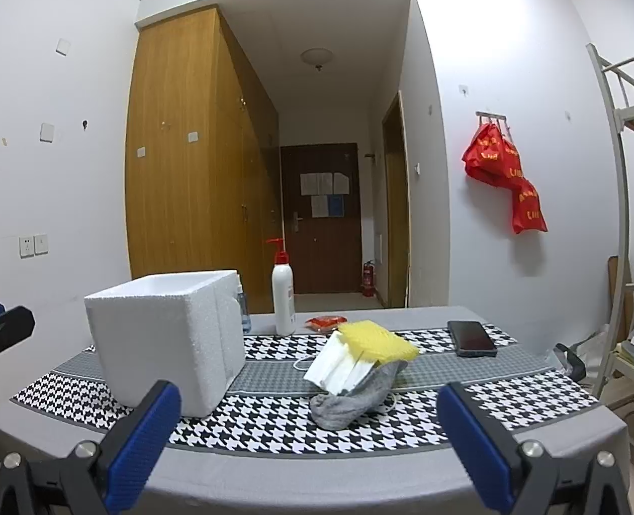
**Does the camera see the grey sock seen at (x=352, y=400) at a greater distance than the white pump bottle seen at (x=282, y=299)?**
no

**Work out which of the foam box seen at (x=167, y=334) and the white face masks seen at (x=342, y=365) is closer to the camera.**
foam box

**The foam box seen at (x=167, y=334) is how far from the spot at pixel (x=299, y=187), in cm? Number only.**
396.7

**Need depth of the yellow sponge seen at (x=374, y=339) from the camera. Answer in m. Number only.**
0.427

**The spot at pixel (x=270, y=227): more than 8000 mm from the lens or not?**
no

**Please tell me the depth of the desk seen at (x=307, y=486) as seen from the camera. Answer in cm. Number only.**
22.4

